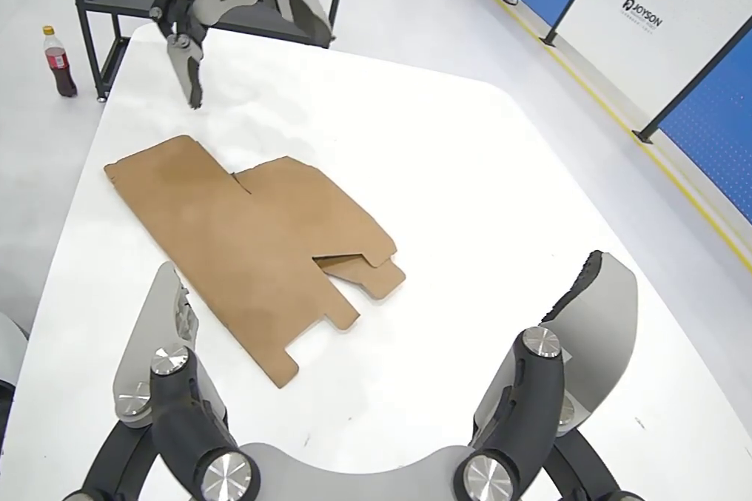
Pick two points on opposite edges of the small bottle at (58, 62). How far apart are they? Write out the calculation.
Actual size ≈ 23.2 cm
Edges: (46, 26), (69, 96)
Size in pixels = √((69 - 46)² + (96 - 26)²) = 74 px
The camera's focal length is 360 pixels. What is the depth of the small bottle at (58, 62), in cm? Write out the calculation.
Depth = focal length · actual size / size in pixels = 360 · 23.2 / 74 = 112.9 cm
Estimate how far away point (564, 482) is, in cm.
8.0
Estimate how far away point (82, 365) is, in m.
0.215
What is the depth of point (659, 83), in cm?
244.5
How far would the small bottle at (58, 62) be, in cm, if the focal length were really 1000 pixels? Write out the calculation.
Depth = focal length · actual size / size in pixels = 1000 · 23.2 / 74 = 313.5 cm
